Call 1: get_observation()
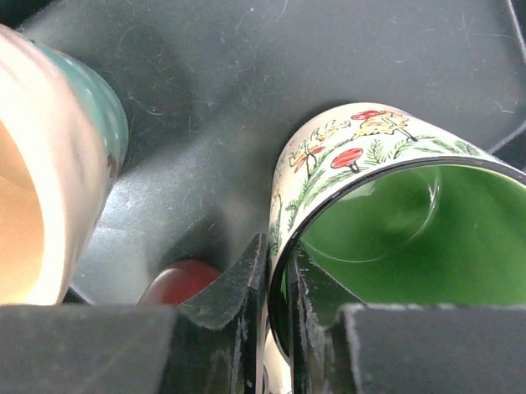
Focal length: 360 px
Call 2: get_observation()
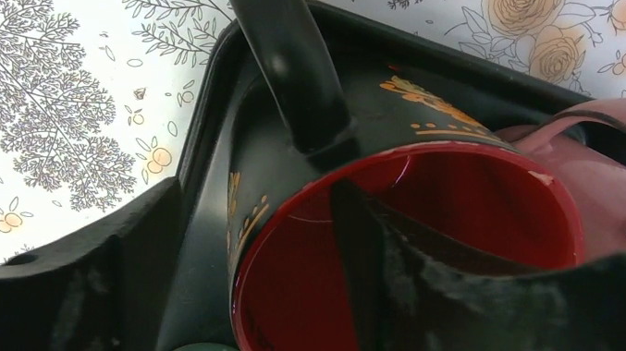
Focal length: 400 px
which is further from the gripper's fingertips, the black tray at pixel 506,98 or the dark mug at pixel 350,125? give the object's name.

black tray

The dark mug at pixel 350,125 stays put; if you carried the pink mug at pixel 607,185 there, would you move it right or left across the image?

left

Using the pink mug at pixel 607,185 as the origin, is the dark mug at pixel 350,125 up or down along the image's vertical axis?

up

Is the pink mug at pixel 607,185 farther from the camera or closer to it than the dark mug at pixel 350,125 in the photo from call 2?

farther

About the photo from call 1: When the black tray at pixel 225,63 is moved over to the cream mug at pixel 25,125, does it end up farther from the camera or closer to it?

closer

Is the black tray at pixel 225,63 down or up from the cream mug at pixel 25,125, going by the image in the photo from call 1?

up

